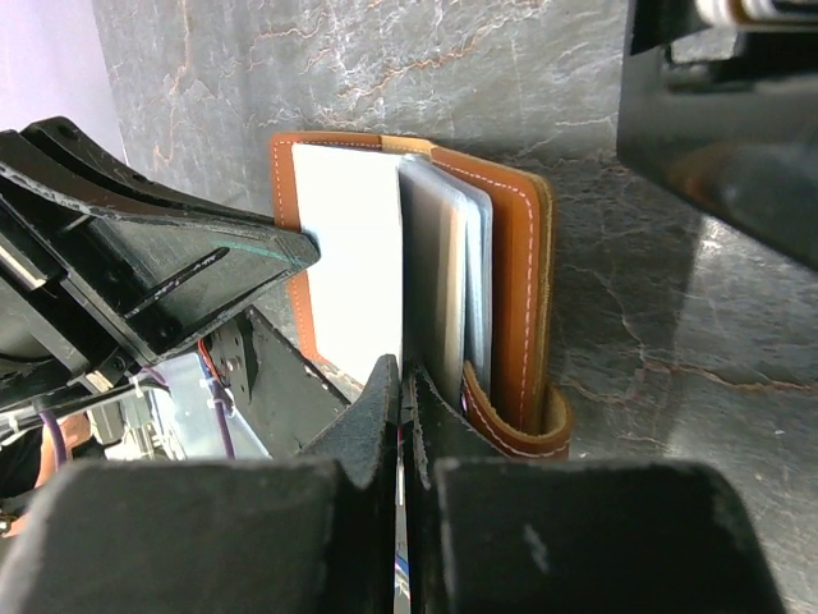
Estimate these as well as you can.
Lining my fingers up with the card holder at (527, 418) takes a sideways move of 0.029 m right.
